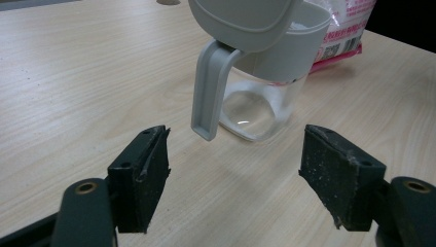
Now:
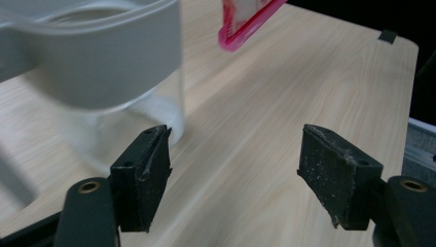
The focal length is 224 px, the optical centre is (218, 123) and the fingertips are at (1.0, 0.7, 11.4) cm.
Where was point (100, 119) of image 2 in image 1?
[231, 95]
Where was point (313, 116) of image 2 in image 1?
[381, 124]
